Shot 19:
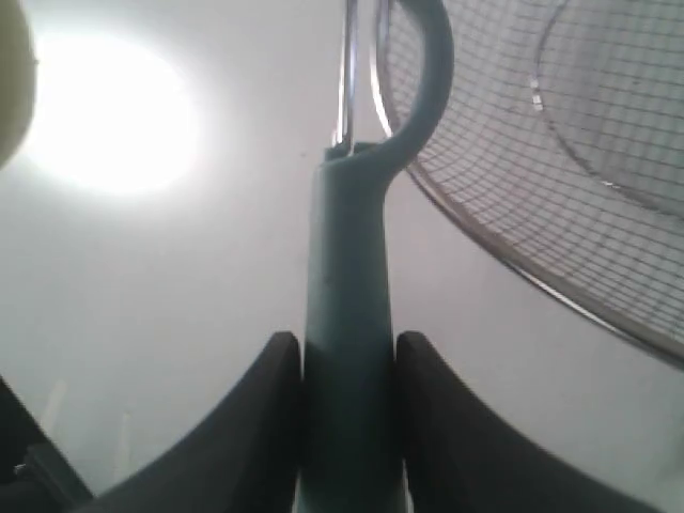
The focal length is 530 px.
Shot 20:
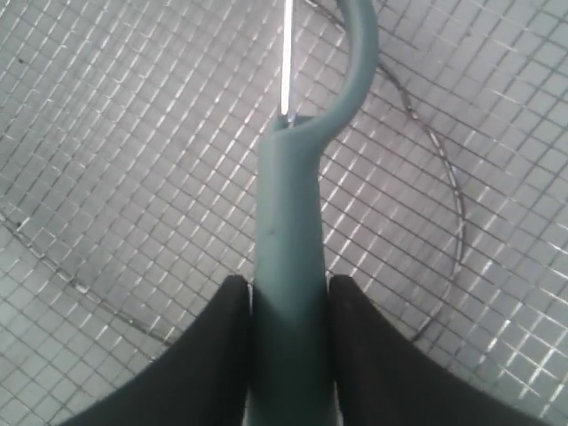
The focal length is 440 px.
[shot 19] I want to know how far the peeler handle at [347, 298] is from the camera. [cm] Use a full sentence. As far as I can tell, the peeler handle at [347, 298] is 11 centimetres from the camera.
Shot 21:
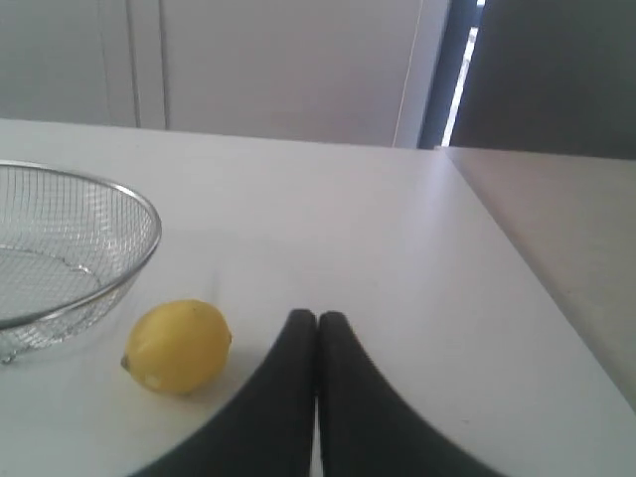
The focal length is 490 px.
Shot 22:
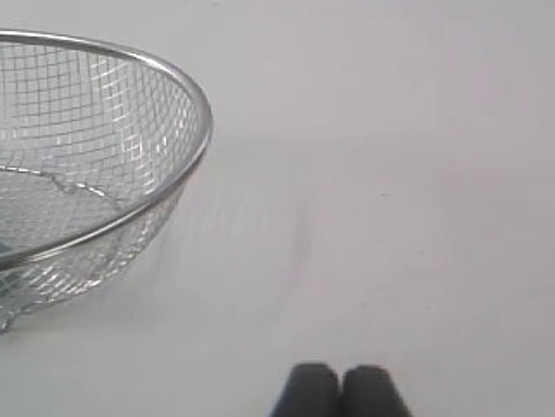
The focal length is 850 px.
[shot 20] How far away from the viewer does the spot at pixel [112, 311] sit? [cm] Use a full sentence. Looking through the camera, the spot at pixel [112, 311] is about 27 centimetres away.
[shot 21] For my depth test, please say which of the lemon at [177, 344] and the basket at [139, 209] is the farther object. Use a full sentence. Of the lemon at [177, 344] and the basket at [139, 209], the more remote from the camera is the basket.
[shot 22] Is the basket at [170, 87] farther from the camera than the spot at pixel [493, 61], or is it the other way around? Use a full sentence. Looking at the basket at [170, 87] and the spot at pixel [493, 61], the one further back is the spot at pixel [493, 61].
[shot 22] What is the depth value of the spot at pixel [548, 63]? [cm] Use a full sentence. The spot at pixel [548, 63] sits 55 centimetres from the camera.
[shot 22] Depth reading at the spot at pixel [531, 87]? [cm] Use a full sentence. The camera sees the spot at pixel [531, 87] at a depth of 52 centimetres.
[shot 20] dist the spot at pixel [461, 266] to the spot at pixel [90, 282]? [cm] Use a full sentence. Measured point to point, the spot at pixel [461, 266] and the spot at pixel [90, 282] are 22 centimetres apart.
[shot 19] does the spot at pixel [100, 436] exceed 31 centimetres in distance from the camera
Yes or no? Yes.
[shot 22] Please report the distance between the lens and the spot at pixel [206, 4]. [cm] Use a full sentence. Along the camera's viewing axis, the spot at pixel [206, 4] is 66 centimetres out.
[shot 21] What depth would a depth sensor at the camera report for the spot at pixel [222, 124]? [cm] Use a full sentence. The spot at pixel [222, 124] is at a depth of 101 centimetres.
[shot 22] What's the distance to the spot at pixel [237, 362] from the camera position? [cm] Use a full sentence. The camera depth at the spot at pixel [237, 362] is 34 centimetres.
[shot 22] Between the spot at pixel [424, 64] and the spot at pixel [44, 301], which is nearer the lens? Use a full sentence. Looking at the spot at pixel [44, 301] and the spot at pixel [424, 64], the camera sits closer to the spot at pixel [44, 301].
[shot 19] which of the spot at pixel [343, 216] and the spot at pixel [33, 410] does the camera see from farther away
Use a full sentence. Of the two, the spot at pixel [343, 216] and the spot at pixel [33, 410], the farther is the spot at pixel [33, 410].
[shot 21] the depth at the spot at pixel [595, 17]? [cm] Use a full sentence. From the lens, the spot at pixel [595, 17] is about 83 centimetres away.
